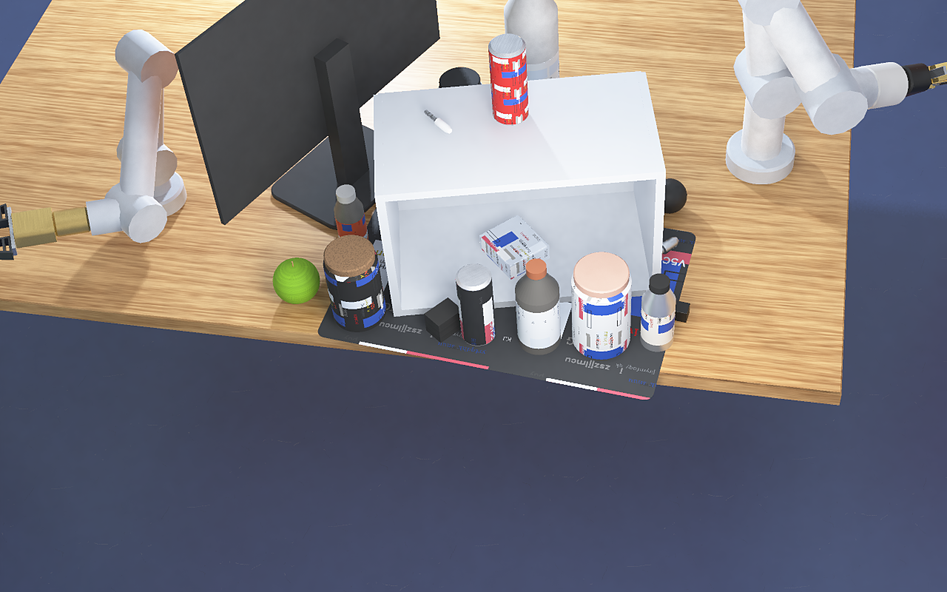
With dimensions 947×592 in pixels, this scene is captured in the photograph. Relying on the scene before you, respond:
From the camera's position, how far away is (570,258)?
2.286 m

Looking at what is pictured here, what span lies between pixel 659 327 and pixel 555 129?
0.328 metres

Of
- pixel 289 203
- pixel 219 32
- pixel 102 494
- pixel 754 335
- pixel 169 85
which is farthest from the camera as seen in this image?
pixel 102 494

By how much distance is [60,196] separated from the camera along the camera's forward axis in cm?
247.5

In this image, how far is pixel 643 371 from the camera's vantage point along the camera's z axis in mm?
2144

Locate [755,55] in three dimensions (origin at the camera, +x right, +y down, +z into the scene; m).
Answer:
(0.431, -0.367, 2.216)

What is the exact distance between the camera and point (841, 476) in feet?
9.391

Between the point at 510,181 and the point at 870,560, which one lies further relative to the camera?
the point at 870,560

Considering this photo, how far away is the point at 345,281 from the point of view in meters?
2.137

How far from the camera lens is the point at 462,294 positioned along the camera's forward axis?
211.2cm

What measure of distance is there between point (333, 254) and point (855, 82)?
0.824 metres

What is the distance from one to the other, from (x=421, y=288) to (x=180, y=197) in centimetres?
46.3

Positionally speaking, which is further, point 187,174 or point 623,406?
point 623,406

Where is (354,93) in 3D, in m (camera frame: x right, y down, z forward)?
(-0.190, -0.324, 2.325)

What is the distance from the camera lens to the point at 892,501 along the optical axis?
2.817 m

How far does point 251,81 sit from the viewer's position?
84.42 inches

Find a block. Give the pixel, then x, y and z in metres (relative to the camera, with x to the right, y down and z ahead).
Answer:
[442,320], at (-0.046, 0.036, 2.184)

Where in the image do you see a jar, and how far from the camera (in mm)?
[601,305], 2066 mm

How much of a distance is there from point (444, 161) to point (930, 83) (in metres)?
0.789
